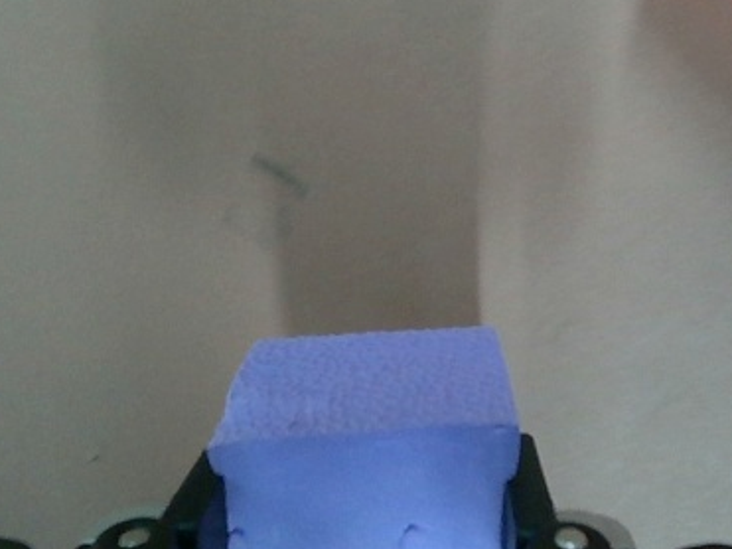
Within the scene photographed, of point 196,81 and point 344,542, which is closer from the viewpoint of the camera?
point 344,542

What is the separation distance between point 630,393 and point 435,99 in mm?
106

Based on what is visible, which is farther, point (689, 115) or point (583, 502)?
point (583, 502)

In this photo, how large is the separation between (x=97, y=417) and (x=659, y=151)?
20.3 centimetres

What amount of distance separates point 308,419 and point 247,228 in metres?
0.114

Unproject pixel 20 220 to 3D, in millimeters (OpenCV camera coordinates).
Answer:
(-114, -18, 261)

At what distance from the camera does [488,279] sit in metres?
0.231

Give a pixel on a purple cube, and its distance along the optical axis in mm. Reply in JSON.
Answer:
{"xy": [360, 526], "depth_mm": 140}

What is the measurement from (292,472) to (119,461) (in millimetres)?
155

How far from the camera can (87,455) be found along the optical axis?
275 mm

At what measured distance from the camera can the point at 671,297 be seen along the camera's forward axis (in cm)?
22.1

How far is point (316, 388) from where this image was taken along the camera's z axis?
0.153m

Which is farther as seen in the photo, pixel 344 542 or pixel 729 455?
pixel 729 455

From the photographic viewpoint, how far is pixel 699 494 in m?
0.232

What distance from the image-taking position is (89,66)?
0.799ft

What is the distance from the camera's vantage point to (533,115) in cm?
21.8

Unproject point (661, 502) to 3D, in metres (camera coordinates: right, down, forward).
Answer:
(0.092, 0.070, 0.235)

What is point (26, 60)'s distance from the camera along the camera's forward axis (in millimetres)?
248
